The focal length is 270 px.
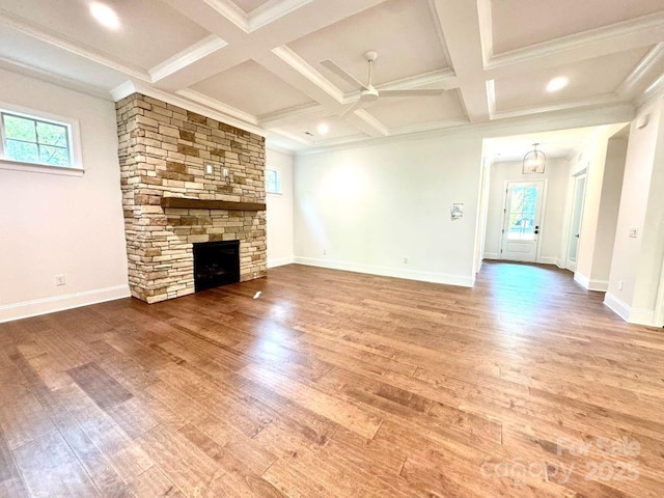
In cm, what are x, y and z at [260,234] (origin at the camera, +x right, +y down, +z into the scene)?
(-146, -29, 562)

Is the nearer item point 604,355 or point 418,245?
point 604,355

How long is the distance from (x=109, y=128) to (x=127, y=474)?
4301mm

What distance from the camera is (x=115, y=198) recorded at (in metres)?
3.95

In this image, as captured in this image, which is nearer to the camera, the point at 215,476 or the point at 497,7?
the point at 215,476

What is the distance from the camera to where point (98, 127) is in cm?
373

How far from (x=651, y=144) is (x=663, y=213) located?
848 millimetres

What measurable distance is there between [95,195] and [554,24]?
5497 mm

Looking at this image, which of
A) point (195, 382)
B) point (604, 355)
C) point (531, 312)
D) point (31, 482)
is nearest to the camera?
point (31, 482)

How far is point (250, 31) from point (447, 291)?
14.5 ft

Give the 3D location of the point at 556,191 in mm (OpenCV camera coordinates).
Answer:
(6015, -1542, 7316)

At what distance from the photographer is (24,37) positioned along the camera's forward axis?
2.54 metres

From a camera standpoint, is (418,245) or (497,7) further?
(418,245)

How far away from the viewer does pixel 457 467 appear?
1408mm

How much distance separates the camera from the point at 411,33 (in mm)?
2541

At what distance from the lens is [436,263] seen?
17.3ft

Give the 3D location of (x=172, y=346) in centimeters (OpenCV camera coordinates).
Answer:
(-155, 95, 266)

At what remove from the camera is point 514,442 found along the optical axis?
157cm

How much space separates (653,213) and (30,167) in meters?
7.39

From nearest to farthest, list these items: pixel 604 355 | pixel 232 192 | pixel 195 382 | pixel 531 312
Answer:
1. pixel 195 382
2. pixel 604 355
3. pixel 531 312
4. pixel 232 192

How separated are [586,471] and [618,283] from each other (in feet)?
11.8

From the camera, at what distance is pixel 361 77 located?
3.33m

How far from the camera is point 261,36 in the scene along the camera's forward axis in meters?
2.49
